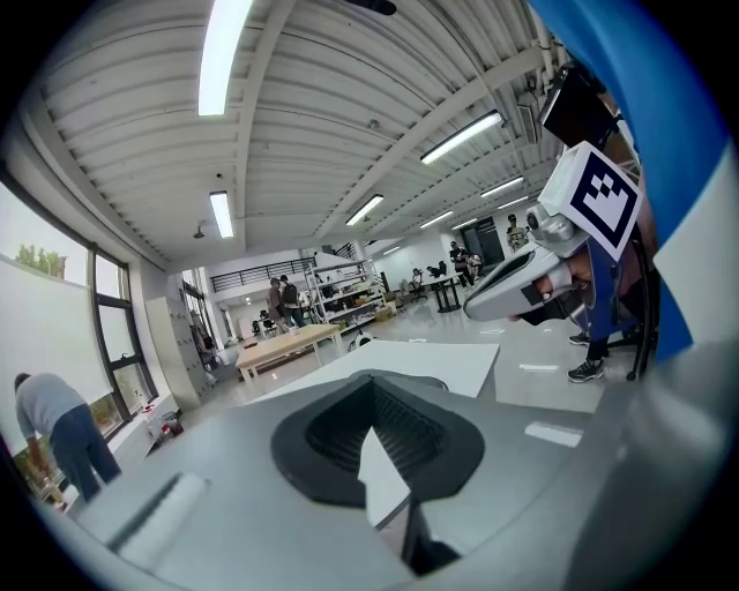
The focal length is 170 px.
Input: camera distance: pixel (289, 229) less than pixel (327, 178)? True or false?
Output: false
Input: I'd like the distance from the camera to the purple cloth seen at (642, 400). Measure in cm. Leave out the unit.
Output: purple cloth not visible
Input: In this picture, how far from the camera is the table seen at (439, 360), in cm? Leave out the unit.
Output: 49
